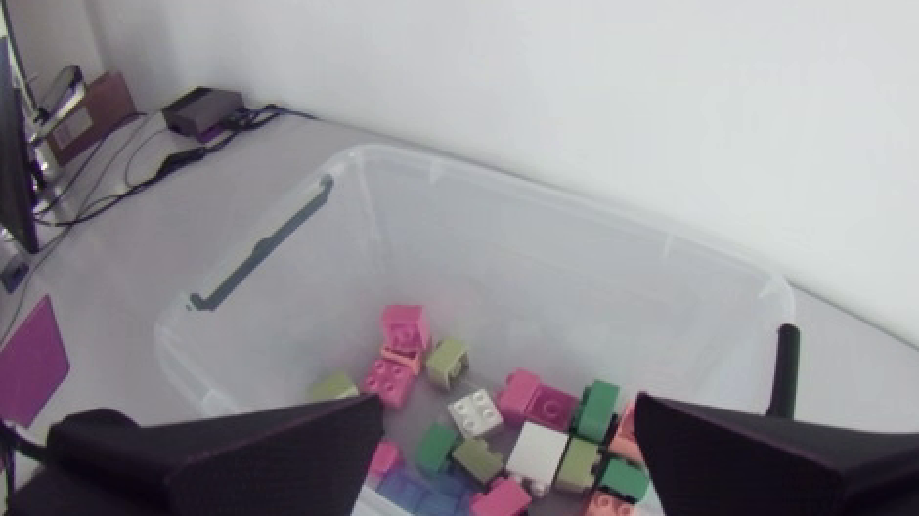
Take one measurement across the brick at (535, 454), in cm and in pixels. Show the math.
Physical size ≈ 3.3 cm
Edges: (512, 446), (558, 463)
Size in pixels = √((558 − 512)² + (463 − 446)²) = 49 px
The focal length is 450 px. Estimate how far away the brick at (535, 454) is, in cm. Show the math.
Depth = focal length × physical size ÷ size in pixels = 450 × 3.3 ÷ 49 = 30.3 cm
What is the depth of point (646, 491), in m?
0.263
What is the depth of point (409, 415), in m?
0.336
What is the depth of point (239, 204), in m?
0.534
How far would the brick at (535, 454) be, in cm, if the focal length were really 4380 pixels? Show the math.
Depth = focal length × physical size ÷ size in pixels = 4380 × 3.3 ÷ 49 = 295.0 cm
